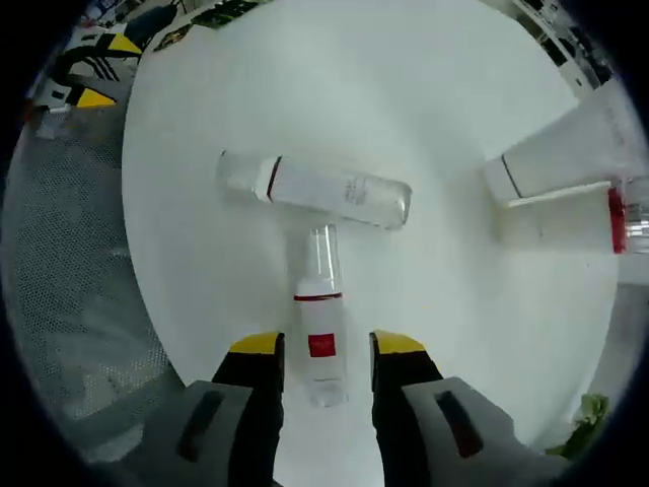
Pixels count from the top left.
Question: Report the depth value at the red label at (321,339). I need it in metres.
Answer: approx. 0.110 metres

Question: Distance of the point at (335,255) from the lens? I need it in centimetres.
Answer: approx. 12.5 centimetres

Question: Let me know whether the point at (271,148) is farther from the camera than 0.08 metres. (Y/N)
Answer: Y

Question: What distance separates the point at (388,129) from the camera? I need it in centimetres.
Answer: approx. 14.6 centimetres

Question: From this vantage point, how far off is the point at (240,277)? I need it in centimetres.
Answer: approx. 14.0 centimetres

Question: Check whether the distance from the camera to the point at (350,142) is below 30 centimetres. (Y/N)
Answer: Y

